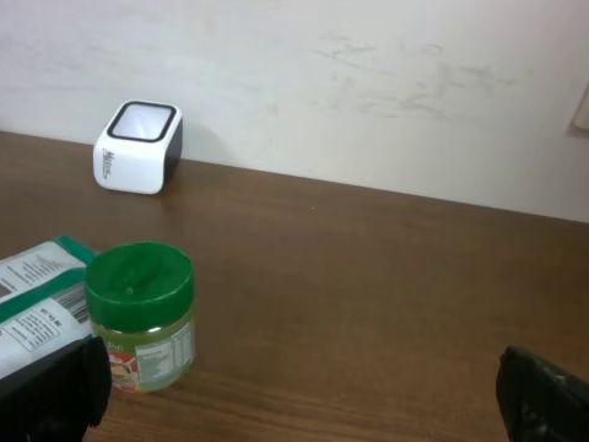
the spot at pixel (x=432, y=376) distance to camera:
31.8 cm.
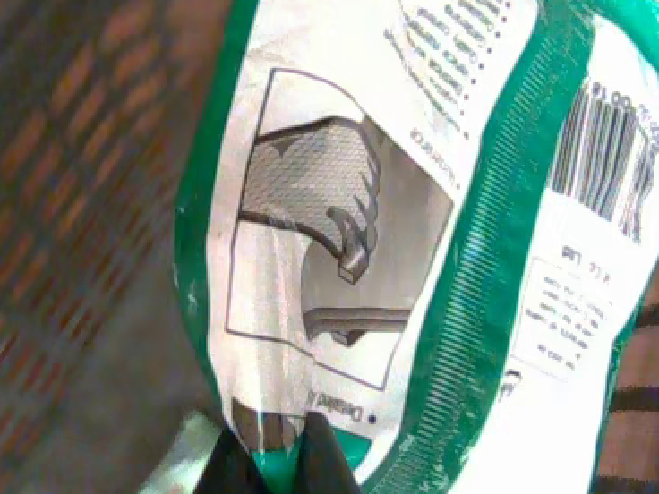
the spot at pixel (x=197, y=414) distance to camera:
37.4 cm.
